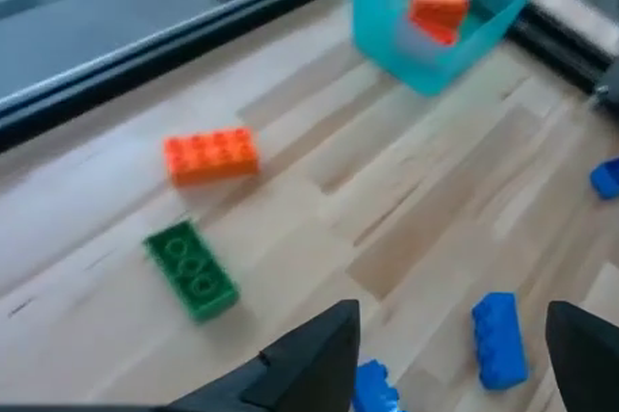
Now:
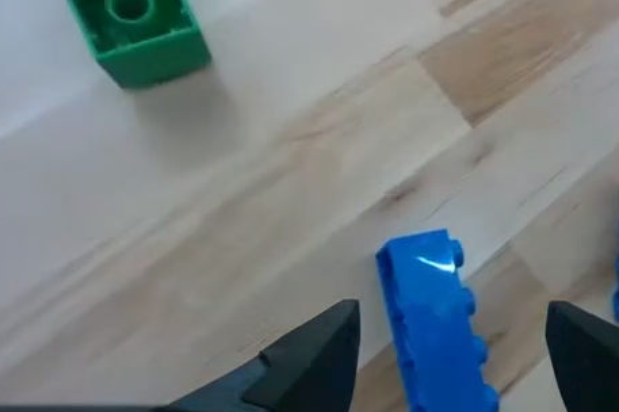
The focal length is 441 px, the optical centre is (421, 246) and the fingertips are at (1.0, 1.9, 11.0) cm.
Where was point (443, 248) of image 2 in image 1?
[376, 369]
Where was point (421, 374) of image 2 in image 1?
out of view
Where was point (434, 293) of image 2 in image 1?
[376, 390]
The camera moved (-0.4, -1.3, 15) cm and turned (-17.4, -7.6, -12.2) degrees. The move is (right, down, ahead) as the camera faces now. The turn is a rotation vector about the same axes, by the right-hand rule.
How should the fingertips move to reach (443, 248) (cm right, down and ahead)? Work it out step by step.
Same point in image 1: (376, 369)
Lens distortion: small, but the point shifts too little to triangulate reliably
Depth ≈ 13.6 cm
Right of the camera = (x - centre x) × depth / focal length = (443 - 421) × 13.6 / 441 = 0.7 cm
Down from the camera = (y - centre y) × depth / focal length = (248 - 246) × 13.6 / 441 = 0.1 cm
From the fingertips = (right, down, depth) - fingertips = (0.7, 0.1, 13.6) - (1.0, 1.9, 11.0) = (-0.3, -1.8, 2.6) cm
Would the fingertips close on that exact spot? no
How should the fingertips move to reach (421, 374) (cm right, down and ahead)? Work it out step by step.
Same point in image 1: out of view, so can't triangulate
Depth ≈ 12.9 cm
Right of the camera = (x - centre x) × depth / focal length = (421 - 421) × 12.9 / 441 = 0.0 cm
Down from the camera = (y - centre y) × depth / focal length = (374 - 246) × 12.9 / 441 = 3.7 cm
From the fingertips = (right, down, depth) - fingertips = (0.0, 3.7, 12.9) - (1.0, 1.9, 11.0) = (-1.0, 1.8, 1.9) cm
Would the fingertips close on that exact spot? no
